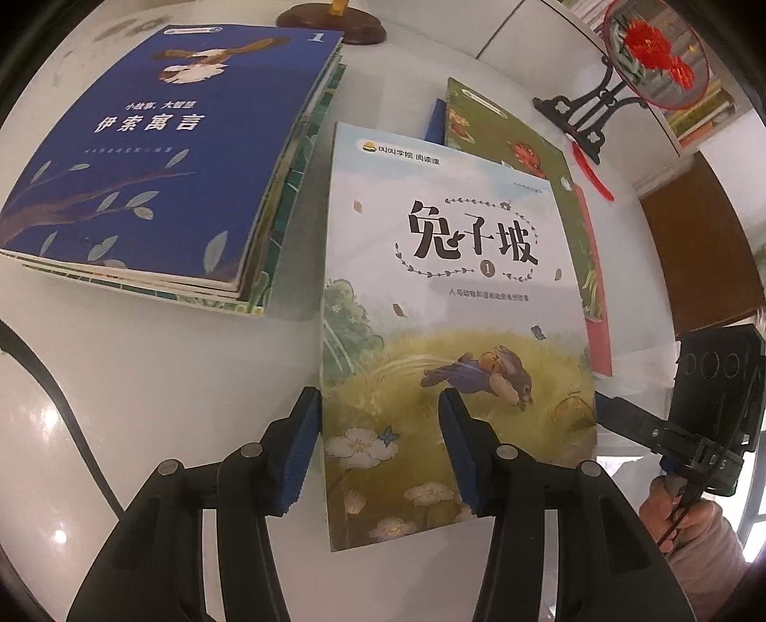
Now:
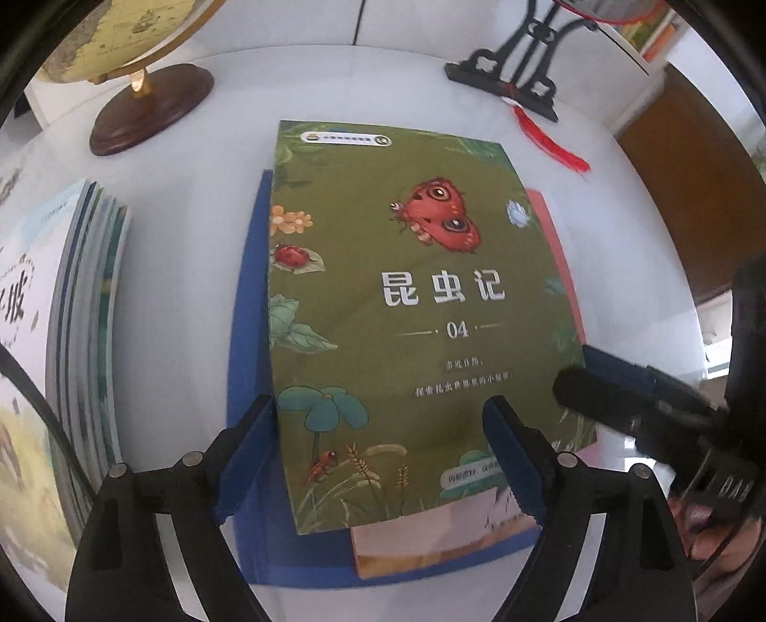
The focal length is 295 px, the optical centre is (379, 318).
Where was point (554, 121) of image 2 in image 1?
[597, 164]
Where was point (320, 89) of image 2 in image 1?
[458, 76]
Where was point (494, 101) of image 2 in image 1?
[559, 133]
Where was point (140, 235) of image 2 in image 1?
[341, 86]
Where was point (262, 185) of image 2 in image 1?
[432, 104]
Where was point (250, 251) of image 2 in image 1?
[428, 127]
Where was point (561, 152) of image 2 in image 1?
[597, 181]
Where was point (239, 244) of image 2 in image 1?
[418, 123]
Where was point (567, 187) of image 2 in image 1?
[596, 201]
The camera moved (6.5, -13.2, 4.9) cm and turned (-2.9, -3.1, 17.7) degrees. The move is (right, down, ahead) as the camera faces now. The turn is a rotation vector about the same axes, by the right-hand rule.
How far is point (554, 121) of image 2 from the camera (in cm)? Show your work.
Same point in image 1: (597, 164)
Lens distortion: too large to triangulate
Estimated depth ≈ 26.4 cm
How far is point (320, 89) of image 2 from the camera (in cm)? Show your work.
Same point in image 1: (458, 76)
Lens distortion: too large to triangulate
Estimated depth ≈ 19.4 cm
